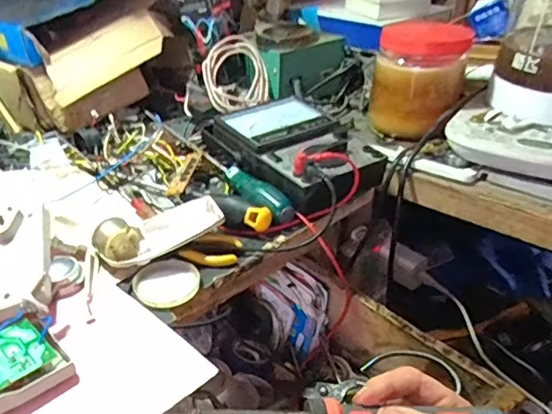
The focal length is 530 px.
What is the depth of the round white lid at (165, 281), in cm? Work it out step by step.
Edge pixels: (131, 284), (200, 284)
True size ~ 6.0 cm
Size in the image = 200 - 131 = 69 px
Depth = focal length * true size / size in the image = 530 * 6.0 / 69 = 46.1 cm
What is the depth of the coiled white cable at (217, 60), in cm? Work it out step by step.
Edge pixels: (225, 37), (244, 108)
True size ~ 9.6 cm
Size in the image = sqrt((244 - 225)**2 + (108 - 37)**2) = 73 px
Depth = focal length * true size / size in the image = 530 * 9.6 / 73 = 69.7 cm
